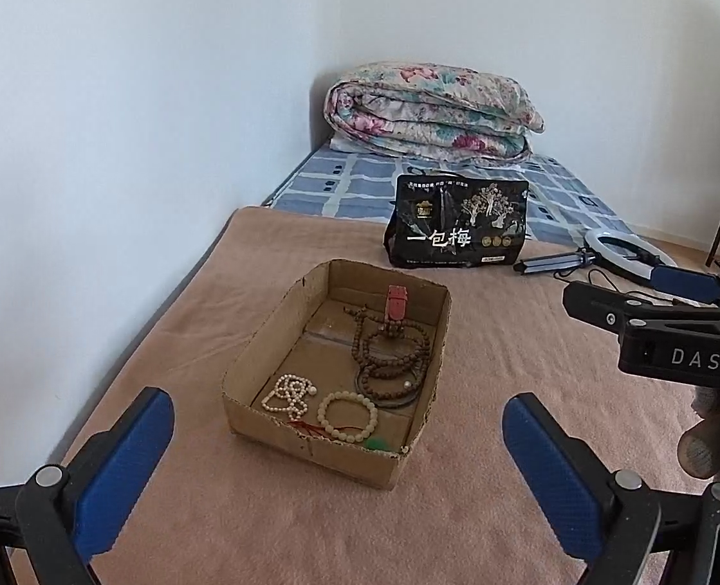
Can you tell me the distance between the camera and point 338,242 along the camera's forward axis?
2.252 feet

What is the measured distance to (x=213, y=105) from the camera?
1.844 feet

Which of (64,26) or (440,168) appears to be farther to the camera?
(440,168)

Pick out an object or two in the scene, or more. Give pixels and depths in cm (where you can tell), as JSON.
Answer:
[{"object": "open cardboard box", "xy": [327, 441], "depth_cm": 28.5}, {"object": "long brown bead string", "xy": [392, 357]}, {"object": "white pearl strand", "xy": [289, 393]}, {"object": "cream bead bracelet", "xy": [348, 415]}, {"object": "red watch", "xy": [396, 305], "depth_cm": 45.0}, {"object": "green pendant", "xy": [379, 443]}]

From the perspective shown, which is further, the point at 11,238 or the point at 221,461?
the point at 221,461

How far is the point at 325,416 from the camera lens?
373 mm

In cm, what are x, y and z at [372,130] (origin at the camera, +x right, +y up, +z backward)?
(4.5, 52.7, -122.3)

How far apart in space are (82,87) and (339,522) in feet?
1.519

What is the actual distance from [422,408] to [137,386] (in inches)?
11.75

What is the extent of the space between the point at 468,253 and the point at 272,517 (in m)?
0.505

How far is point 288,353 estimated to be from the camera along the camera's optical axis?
1.462 ft

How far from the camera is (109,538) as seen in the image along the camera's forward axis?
0.065 m

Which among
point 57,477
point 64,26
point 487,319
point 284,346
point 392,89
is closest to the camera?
point 57,477

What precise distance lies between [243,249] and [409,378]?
368mm

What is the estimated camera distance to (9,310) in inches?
9.38

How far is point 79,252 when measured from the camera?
0.328m

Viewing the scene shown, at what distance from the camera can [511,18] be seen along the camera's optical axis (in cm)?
134.2

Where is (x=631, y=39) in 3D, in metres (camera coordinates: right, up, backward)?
(1.328, 1.179, -1.264)
